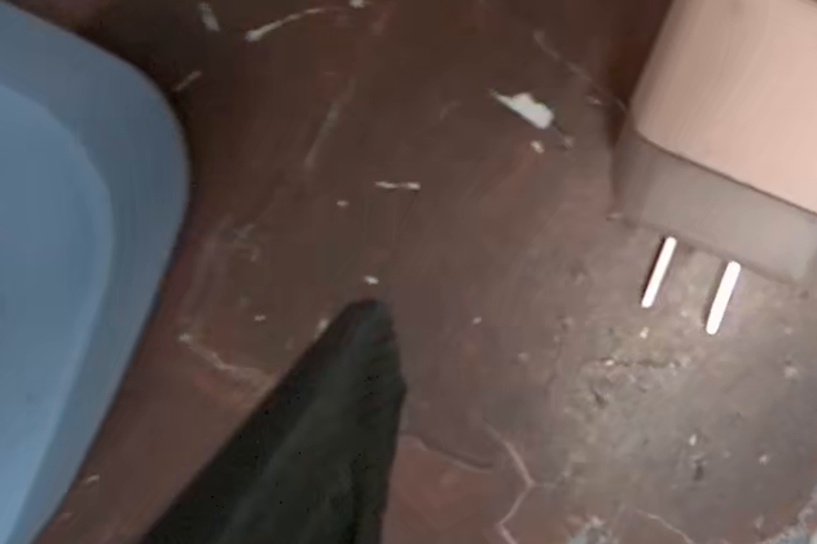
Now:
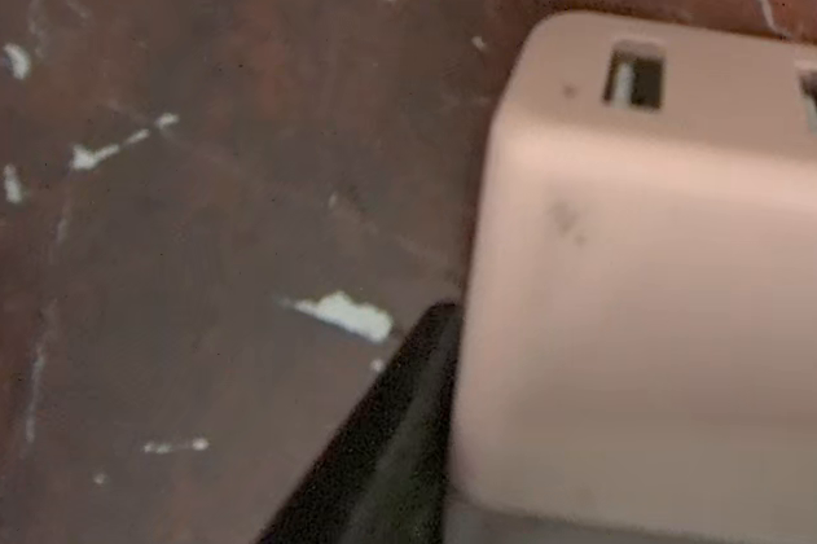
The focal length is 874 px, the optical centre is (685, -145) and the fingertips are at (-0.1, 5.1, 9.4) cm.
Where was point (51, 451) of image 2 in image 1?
[317, 179]
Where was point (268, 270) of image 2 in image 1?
[490, 72]
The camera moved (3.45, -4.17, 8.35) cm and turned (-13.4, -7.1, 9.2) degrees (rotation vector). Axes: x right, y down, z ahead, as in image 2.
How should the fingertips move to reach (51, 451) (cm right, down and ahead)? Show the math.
In image 1: (317, 179)
Lens distortion: small
With the camera's turn undone = (317, 179) rotated by (13.4, 7.1, -9.2) degrees = (491, -6)
Parallax in y = -6 - 451 = -457 px
Pixels from centre = -6 - (-145) = 139 px
Depth = (focal length × move down - pixels from centre × move ahead) / parallax = (874 × (-4.17) - 139 × 8.35) / (-457) = (-3644.58 - 1160.65) / (-457) = -4805.23 / (-457) = 10.5 cm
Right of the camera ≈ -7.7 cm
Down from the camera ≈ 6.7 cm
Offset = (right, down, depth) - fingertips = (-7.7, 6.7, 10.5) - (-0.1, 5.1, 9.4) = (-7.6, 1.6, 1.1) cm
Would the fingertips close on that exact spot? no
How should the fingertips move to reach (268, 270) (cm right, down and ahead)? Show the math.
In image 1: (490, 72)
Lens distortion: small
With the camera's turn undone = (490, 72) rotated by (13.4, 7.1, -9.2) degrees = (625, -120)
Parallax in y = -120 - 270 = -390 px
Pixels from centre = -120 - (-145) = 25 px
Depth = (focal length × move down - pixels from centre × move ahead) / parallax = (874 × (-4.17) - 25 × 8.35) / (-390) = (-3644.58 - 208.75) / (-390) = -3853.33 / (-390) = 9.9 cm
Right of the camera ≈ -4.7 cm
Down from the camera ≈ 4.4 cm
Offset = (right, down, depth) - fingertips = (-4.7, 4.4, 9.9) - (-0.1, 5.1, 9.4) = (-4.6, -0.7, 0.5) cm
Would the fingertips close on that exact spot? maybe
